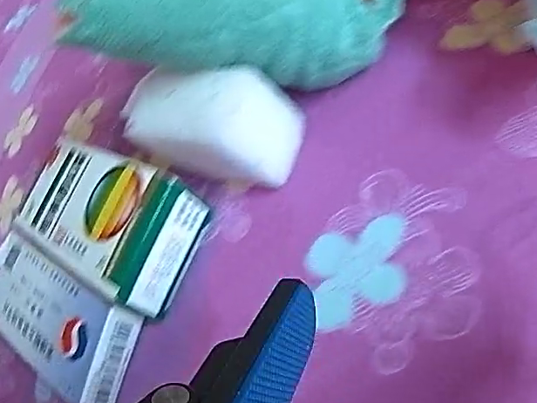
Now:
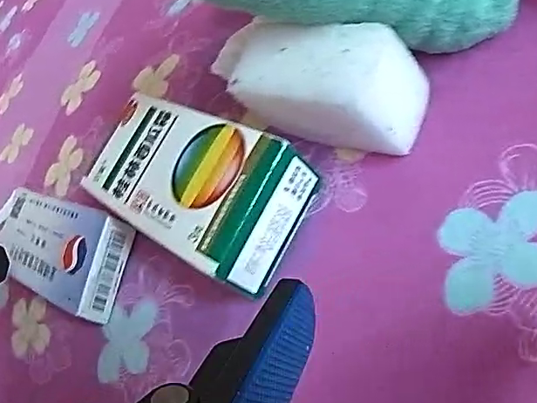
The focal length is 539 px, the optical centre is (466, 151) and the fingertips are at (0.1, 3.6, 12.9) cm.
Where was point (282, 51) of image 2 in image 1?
[169, 96]
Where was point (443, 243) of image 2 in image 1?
[311, 266]
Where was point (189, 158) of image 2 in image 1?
[98, 195]
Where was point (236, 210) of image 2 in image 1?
[133, 241]
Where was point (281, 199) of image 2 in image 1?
[172, 229]
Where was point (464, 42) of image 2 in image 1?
[334, 77]
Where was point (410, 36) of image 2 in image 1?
[279, 76]
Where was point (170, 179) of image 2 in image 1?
[83, 214]
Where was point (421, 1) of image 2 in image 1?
[282, 43]
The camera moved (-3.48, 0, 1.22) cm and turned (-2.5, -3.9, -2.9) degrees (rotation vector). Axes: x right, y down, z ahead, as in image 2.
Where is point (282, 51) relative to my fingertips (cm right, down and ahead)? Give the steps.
Same point in image 1: (169, 96)
Lens distortion: too large to triangulate
Depth ≈ 16.8 cm
Right of the camera ≈ -6.0 cm
Down from the camera ≈ -3.3 cm
From the fingertips = (right, down, depth) - fingertips = (-6.0, -3.3, 16.8) - (0.1, 3.6, 12.9) = (-6.1, -6.9, 3.9) cm
Would closing now pinch that exact spot? no
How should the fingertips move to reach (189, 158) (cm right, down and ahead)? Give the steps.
Same point in image 1: (98, 195)
Lens distortion: too large to triangulate
Depth ≈ 17.5 cm
Right of the camera ≈ -9.9 cm
Down from the camera ≈ 0.2 cm
From the fingertips = (right, down, depth) - fingertips = (-9.9, 0.2, 17.5) - (0.1, 3.6, 12.9) = (-10.0, -3.4, 4.6) cm
Would closing now pinch that exact spot? no
